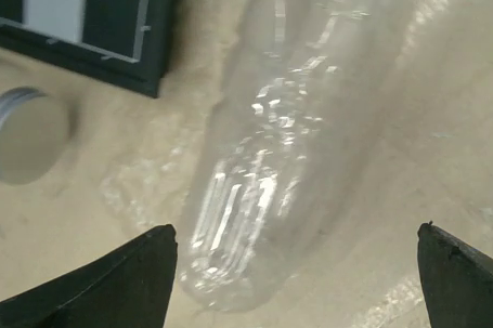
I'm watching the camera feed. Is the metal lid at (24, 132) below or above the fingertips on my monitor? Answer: In the image, the metal lid at (24, 132) is above the fingertips.
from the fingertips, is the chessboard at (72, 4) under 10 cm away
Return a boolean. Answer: False
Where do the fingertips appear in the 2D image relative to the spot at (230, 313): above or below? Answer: The fingertips appear above the spot at (230, 313) in the 2D image.
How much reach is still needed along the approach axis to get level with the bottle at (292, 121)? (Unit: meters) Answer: Approx. 0.076 m.
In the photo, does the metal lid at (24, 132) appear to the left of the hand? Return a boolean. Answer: True
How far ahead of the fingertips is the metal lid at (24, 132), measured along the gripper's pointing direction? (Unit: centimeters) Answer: Looks like 10.6 cm.
